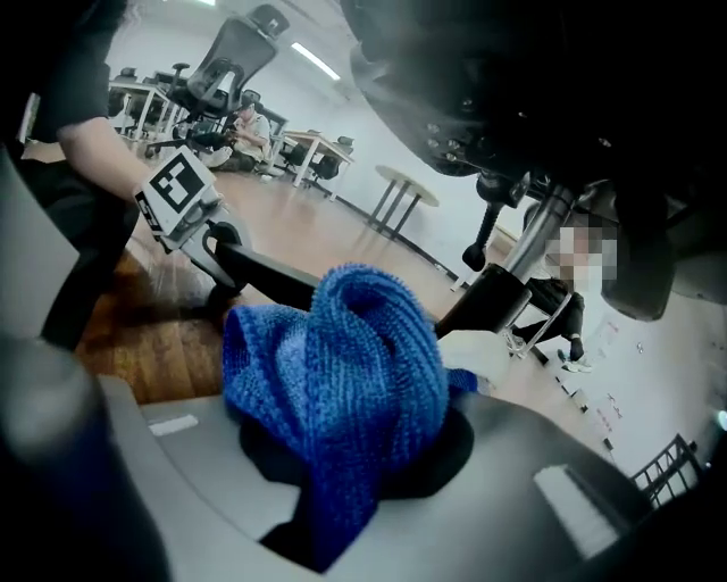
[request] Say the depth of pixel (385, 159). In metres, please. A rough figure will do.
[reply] 2.49 m, roughly.
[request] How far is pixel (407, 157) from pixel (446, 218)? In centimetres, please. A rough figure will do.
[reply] Roughly 121 cm.
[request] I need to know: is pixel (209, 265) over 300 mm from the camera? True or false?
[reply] false
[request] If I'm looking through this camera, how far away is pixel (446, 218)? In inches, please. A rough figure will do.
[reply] About 88 in from the camera.
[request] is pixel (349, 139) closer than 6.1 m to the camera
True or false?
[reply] true
